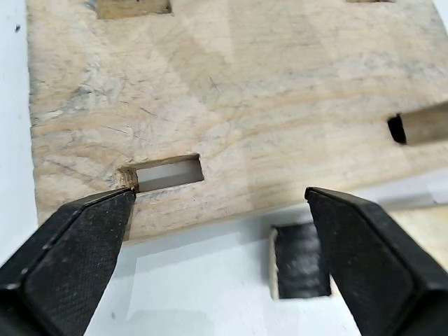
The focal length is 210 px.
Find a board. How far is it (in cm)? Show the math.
Position in the image: (282, 91)
Endpoints: (31, 120), (386, 120)
Apparent size = 386 - 31 = 355 px
True size ≈ 18.9 cm
Distance from the camera = focal length · true size / apparent size = 210 · 18.9 / 355 = 11.2 cm
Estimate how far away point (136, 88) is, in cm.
11.0
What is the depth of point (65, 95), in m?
0.106
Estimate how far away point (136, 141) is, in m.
0.105
